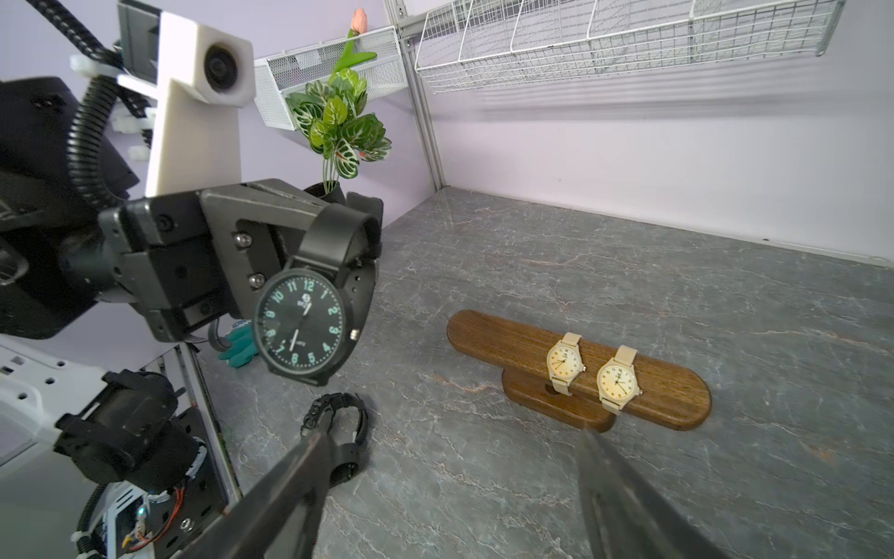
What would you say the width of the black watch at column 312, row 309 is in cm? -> 4.0
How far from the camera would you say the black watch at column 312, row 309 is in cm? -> 12.4
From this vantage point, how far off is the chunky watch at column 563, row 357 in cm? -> 30.4
